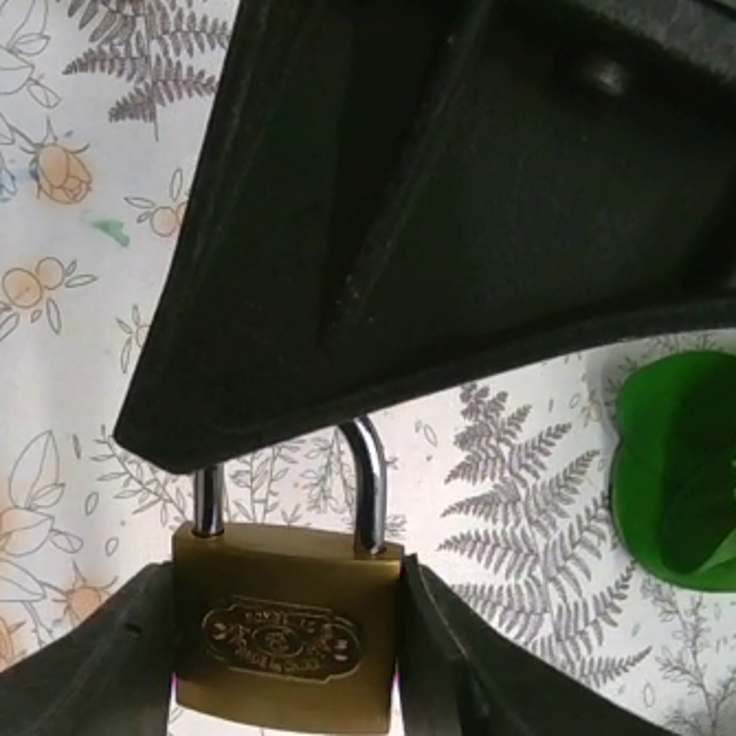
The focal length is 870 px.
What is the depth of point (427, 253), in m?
0.105
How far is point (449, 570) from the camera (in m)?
0.327
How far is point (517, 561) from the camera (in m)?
0.338
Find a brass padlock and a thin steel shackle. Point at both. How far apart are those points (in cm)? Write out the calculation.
Brass padlock: pixel (286, 609), depth: about 13.4 cm
Thin steel shackle: pixel (370, 462), depth: about 13.1 cm
Gap in the image plane: about 2.6 cm
Depth gap = 13.4 - 13.1 = 0.3 cm
Total distance = sqrt(gap in the image plane^2 + depth gap^2) = sqrt(2.6^2 + 0.3^2) = 2.6 cm
